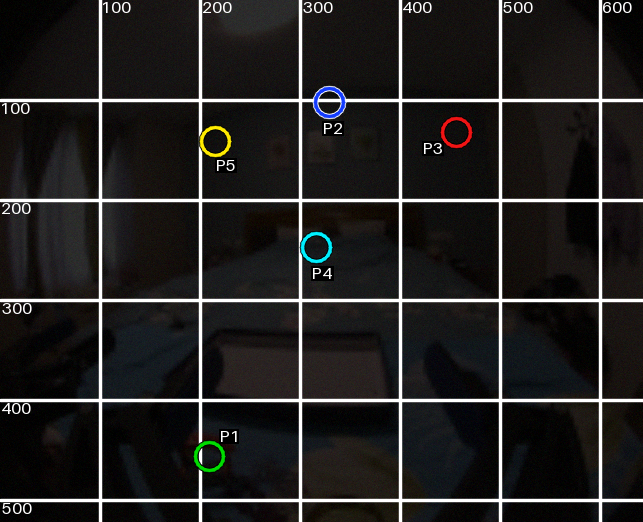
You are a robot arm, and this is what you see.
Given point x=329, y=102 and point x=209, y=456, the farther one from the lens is point x=329, y=102.
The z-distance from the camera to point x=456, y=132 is 198 centimetres.
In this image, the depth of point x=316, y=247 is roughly 208 centimetres.
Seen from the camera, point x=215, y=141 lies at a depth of 244 centimetres.
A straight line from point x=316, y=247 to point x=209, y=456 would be 194 centimetres long.
